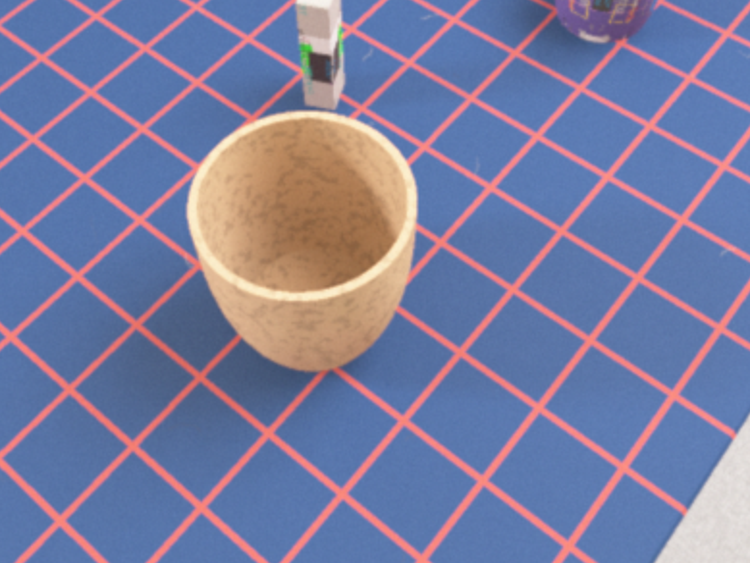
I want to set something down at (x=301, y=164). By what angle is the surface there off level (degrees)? 87
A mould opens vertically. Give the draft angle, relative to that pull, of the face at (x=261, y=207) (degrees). 9
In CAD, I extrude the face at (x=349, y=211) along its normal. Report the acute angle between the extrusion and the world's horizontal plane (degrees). 11
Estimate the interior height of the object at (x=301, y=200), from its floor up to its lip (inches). 3.4
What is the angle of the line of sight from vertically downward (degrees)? 30
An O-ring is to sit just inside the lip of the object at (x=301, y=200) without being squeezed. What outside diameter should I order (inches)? 3.3
